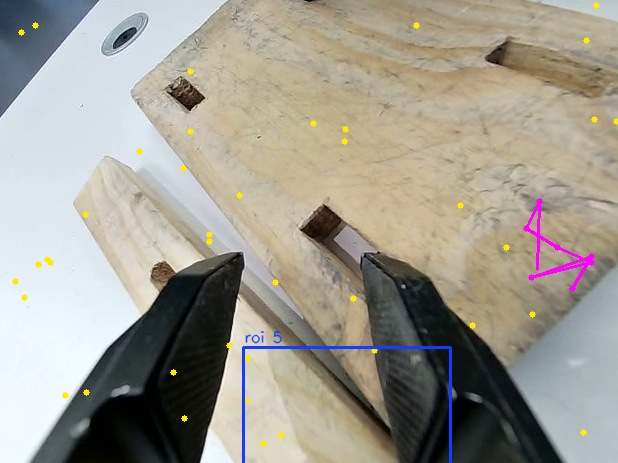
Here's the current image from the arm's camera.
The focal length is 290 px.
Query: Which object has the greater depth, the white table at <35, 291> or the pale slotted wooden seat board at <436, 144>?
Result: white table
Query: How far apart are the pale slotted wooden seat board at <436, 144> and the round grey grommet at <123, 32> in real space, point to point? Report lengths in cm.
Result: 34
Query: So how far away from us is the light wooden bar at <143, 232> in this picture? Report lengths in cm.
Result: 15
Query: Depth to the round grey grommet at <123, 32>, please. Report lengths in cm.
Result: 30
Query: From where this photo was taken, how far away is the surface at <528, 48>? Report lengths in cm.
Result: 12
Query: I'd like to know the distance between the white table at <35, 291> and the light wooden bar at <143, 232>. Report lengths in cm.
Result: 10
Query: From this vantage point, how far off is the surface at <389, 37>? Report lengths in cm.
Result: 15
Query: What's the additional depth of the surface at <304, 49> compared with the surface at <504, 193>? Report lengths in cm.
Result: 7
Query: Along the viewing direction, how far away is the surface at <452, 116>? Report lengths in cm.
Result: 12
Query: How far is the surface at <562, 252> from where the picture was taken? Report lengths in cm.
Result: 9
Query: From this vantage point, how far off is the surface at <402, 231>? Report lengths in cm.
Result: 10
